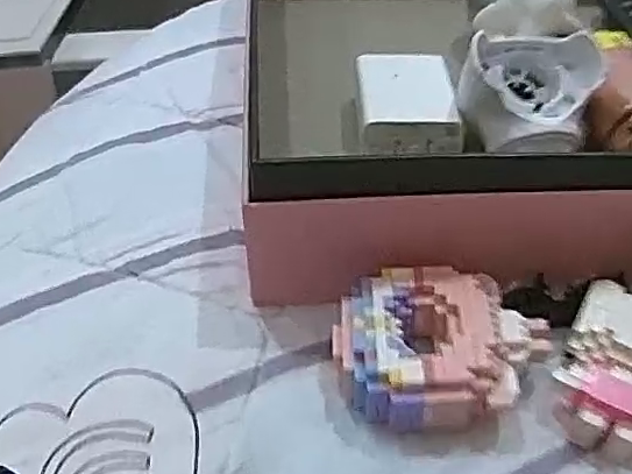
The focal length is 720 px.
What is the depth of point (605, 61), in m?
0.247
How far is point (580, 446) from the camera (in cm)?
20.1
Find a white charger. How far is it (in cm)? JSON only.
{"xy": [406, 104], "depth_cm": 27.3}
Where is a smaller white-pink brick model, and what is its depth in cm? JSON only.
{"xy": [625, 377], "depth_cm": 19.7}
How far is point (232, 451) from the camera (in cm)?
19.8
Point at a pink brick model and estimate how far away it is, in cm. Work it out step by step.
Position in the image: (421, 354)
Endpoints: (332, 350), (526, 350)
Size in the image = 526 - 332 = 194 px
Real size ~ 5.7 cm
Depth = focal length * real size / size in the image = 720 * 5.7 / 194 = 21.2 cm
